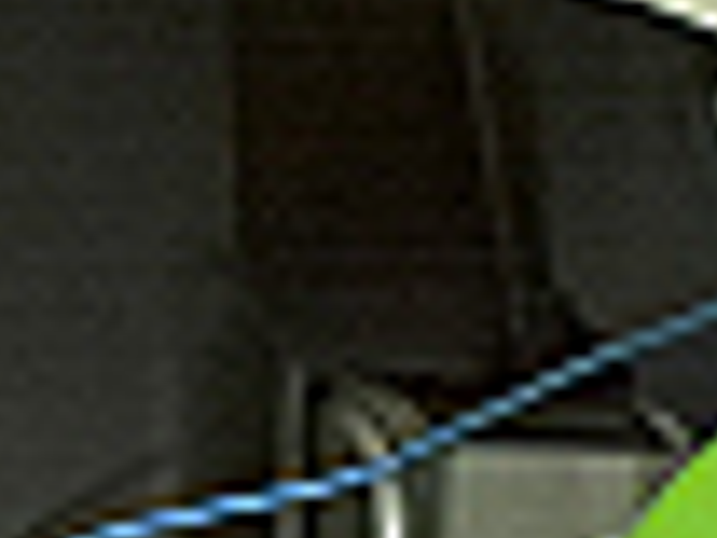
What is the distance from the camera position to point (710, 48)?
0.771 metres

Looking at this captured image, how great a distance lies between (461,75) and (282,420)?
28.6 cm

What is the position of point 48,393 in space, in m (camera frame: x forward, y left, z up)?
(0.472, 0.118, -0.047)

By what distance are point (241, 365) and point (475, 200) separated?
0.723 feet

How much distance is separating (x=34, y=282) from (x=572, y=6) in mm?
367

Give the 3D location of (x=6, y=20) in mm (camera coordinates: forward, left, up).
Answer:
(505, 140, 98)

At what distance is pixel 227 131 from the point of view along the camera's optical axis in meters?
0.542

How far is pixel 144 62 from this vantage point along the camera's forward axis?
53.1 cm

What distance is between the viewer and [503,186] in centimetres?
68.3

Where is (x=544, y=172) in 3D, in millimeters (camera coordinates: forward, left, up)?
(669, -98, 50)

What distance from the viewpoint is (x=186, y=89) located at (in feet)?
1.763

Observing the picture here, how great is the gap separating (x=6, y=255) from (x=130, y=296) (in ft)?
0.167

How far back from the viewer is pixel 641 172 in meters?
0.718

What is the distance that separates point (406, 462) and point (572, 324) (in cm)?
22.5

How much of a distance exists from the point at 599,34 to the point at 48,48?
0.337 meters

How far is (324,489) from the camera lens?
45.9 cm

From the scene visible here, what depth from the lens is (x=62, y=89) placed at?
0.509 meters

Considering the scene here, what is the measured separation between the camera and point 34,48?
0.507 metres
